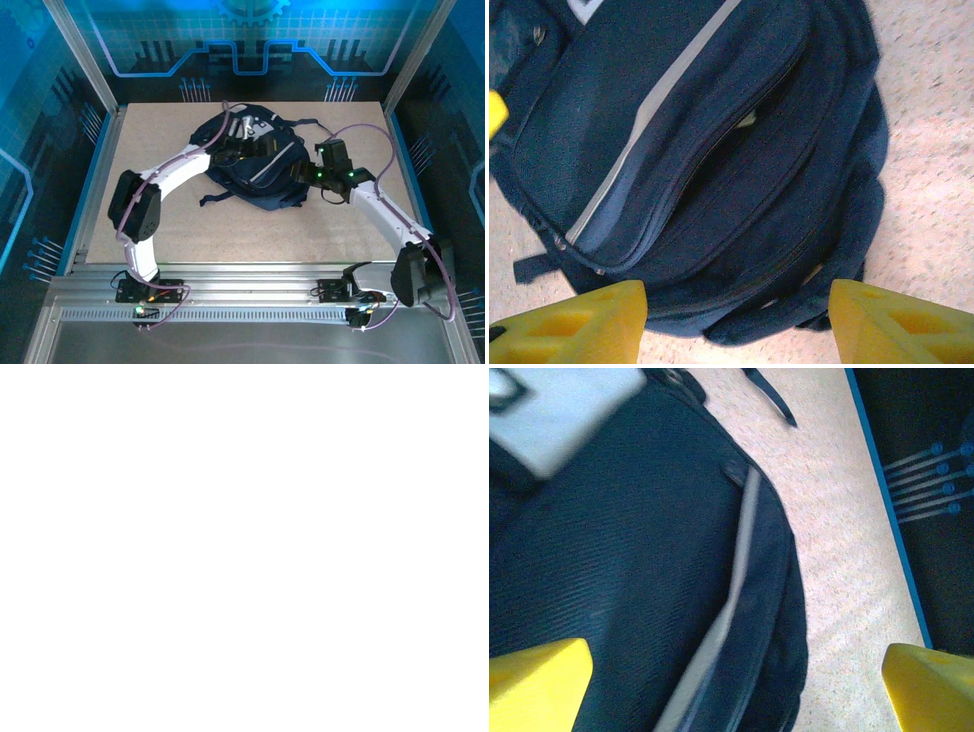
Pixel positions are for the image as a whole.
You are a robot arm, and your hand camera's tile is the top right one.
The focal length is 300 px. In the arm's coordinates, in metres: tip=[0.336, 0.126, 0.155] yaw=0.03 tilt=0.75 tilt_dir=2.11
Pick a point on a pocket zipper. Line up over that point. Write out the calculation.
Pocket zipper: at (749, 118)
Spot straight below the gripper: (806, 265)
Offset right in the image ≈ -0.026 m
Offset up in the image ≈ 0.094 m
Image right, in the arm's axes = (cos(yaw), sin(yaw)) = (cos(0.03), sin(0.03)) = (1.000, 0.030)
Image up, in the arm's axes = (-sin(yaw), cos(yaw)) = (-0.030, 1.000)
Move = offset right × image right + offset up × image up = -0.026 × (1.000, 0.030) + 0.094 × (-0.030, 1.000) = (-0.029, 0.093) m
Target = tip + move = (0.336, 0.126) + (-0.029, 0.093) = (0.307, 0.219) m
Distance to move = √((-0.029)² + 0.093²) = 0.097 m
Lined up already (within 0.02 m)? 0.097 ≥ 0.02, so no
